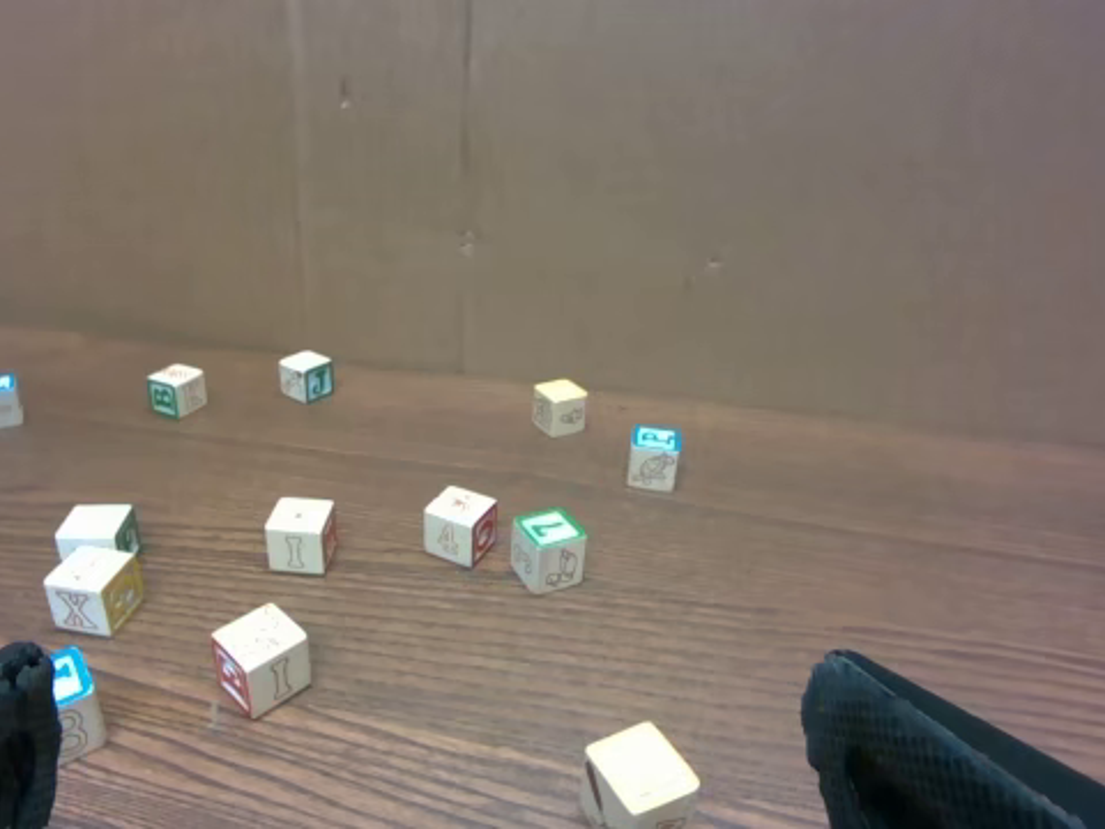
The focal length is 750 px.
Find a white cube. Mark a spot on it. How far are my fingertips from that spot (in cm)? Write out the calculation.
Where the fingertips would meet: pixel (447, 685), depth ≈ 9.5 cm
White cube: pixel (263, 664), depth ≈ 30.7 cm
Forward = object depth - fingertip depth = 30.7 - 9.5 = 21.2 cm
Right of the fingertips ≈ -7.6 cm
Down from the fingertips ≈ 6.9 cm
Straight-line distance = sqrt(forward^2 + right^2 + down^2) = sqrt(21.2^2 + (-7.6)^2 + 6.9^2) = 23.6 cm
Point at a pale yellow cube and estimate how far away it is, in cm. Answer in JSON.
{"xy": [560, 399], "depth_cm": 53.0}
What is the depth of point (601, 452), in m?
0.524
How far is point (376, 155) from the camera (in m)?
0.590
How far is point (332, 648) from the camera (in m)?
0.353
